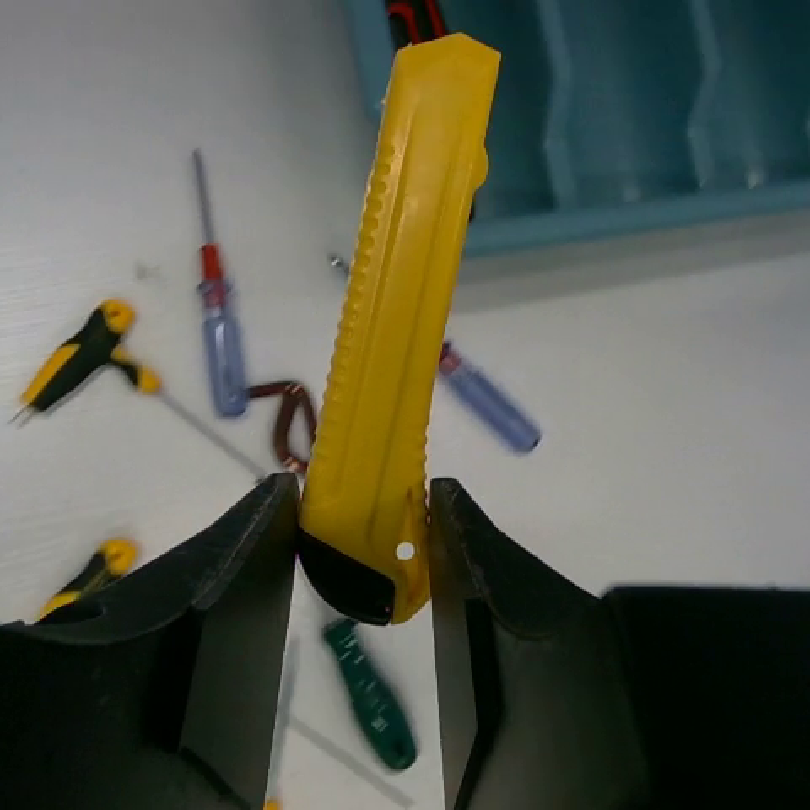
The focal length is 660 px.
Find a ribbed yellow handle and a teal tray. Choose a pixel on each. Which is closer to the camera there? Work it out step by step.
Ribbed yellow handle: at (363, 502), depth ≈ 14.2 cm
Teal tray: at (648, 113), depth ≈ 48.6 cm
Depths: 14.2 < 48.6
Closer to the camera: ribbed yellow handle
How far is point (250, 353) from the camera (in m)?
0.413
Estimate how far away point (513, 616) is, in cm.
7.1
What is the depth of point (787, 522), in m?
0.533
